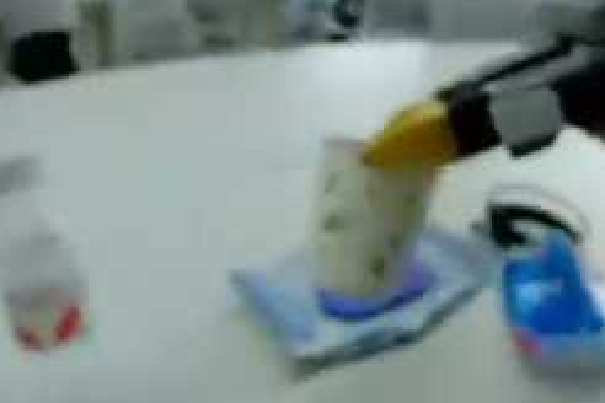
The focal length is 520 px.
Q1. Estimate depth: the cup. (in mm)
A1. 259 millimeters

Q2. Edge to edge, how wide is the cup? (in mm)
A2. 55 millimeters

